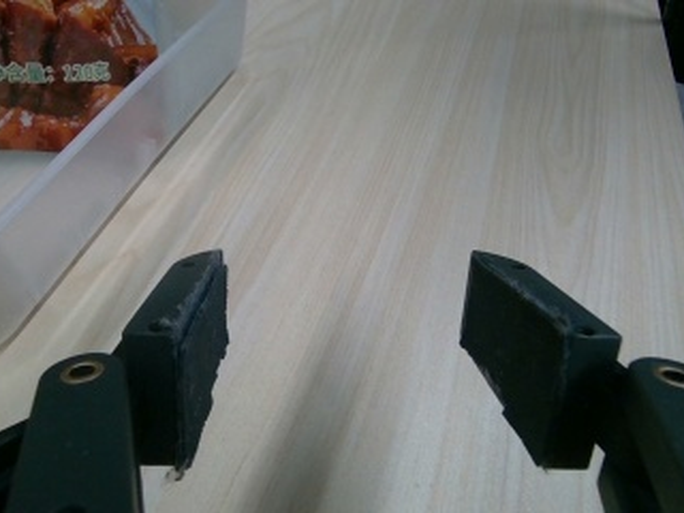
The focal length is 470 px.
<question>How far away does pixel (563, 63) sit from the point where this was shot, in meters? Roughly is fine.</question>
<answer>In camera coordinates, pixel (563, 63) has a depth of 0.32 m.</answer>
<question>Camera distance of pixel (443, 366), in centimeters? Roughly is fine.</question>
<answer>Looking through the camera, pixel (443, 366) is about 17 cm away.</answer>
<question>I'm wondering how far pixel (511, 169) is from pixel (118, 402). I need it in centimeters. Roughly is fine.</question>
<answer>The segment joining pixel (118, 402) and pixel (511, 169) has a length of 23 cm.</answer>
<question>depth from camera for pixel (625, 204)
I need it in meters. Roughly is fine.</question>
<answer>The estimated depth of pixel (625, 204) from the camera is 0.24 m.</answer>
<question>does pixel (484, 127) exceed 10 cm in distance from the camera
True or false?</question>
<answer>true</answer>
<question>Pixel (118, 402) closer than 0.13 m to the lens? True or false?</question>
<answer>true</answer>
